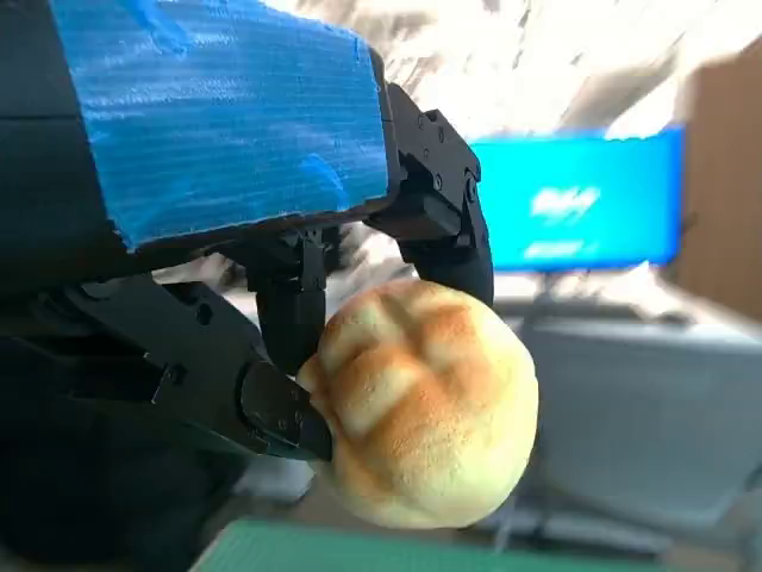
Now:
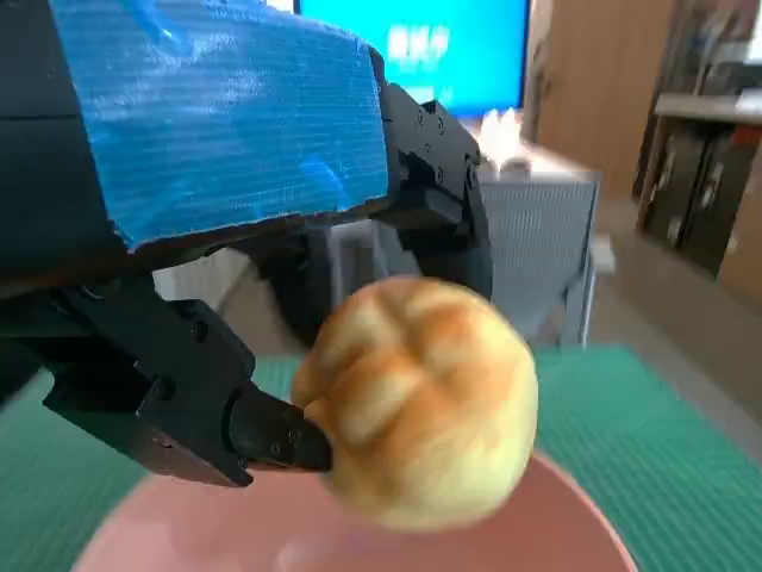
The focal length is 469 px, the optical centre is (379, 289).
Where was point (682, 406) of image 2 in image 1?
out of view
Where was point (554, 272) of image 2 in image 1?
[736, 449]
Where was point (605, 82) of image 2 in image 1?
[758, 220]
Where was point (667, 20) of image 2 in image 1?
out of view
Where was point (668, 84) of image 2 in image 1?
out of view
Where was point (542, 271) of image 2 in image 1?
[720, 446]
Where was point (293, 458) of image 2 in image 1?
on the gripper
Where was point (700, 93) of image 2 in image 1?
out of view
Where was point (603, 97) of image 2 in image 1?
[756, 235]
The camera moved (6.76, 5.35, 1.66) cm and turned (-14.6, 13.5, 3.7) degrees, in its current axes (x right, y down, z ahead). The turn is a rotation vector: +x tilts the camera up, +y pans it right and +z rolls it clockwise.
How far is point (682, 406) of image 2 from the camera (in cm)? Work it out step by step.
In image 1: out of view, so can't triangulate
Estimated depth ≈ 40.8 cm
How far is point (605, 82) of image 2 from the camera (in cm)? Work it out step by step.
In image 1: (758, 220)
Lens distortion: small
With the camera's turn undone = (758, 220) rotated by (14.6, -13.5, -3.7) degrees = (613, 90)
Shift in x = 613 - 605 = 8 px, too small to triangulate
Estimated depth ≈ 290.8 cm
